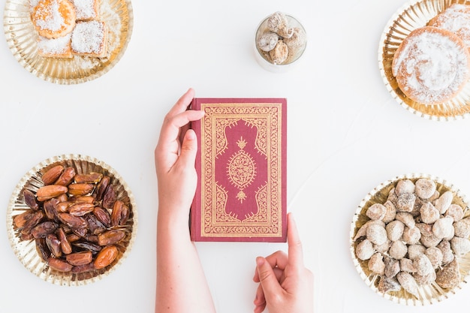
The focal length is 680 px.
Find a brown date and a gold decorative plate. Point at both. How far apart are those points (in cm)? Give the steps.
Brown date: pixel (50, 191), depth ≈ 93.1 cm
Gold decorative plate: pixel (29, 246), depth ≈ 94.8 cm
Difference in the image plane ≈ 8.5 cm
Depth difference = 94.8 − 93.1 = 1.7 cm
Total distance = √(difference in the image plane² + depth difference²) = √(8.5² + 1.7²) = 8.7 cm
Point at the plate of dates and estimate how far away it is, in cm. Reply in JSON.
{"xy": [71, 219], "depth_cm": 91.9}
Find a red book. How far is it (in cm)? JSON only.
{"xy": [241, 170], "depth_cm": 93.4}
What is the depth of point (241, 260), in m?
0.962
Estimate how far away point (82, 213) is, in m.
0.926
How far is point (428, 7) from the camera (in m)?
0.947
